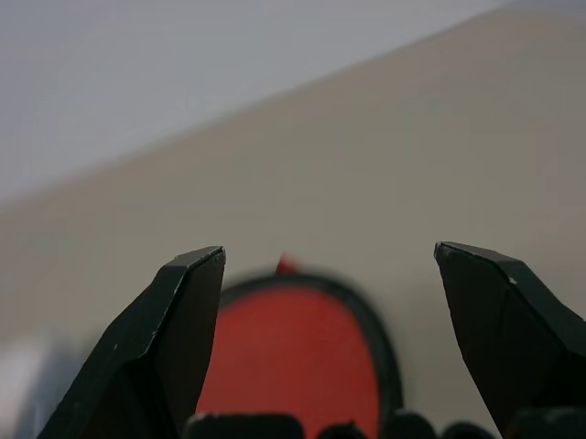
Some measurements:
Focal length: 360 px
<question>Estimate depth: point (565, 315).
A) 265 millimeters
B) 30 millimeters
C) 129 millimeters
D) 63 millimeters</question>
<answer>D)</answer>
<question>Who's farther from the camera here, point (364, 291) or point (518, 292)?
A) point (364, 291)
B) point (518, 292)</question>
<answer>A)</answer>
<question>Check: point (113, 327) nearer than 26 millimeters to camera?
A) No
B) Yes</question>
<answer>A)</answer>
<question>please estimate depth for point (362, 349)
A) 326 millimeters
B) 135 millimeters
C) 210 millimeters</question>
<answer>C)</answer>
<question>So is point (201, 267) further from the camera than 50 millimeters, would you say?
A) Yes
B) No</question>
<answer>A)</answer>
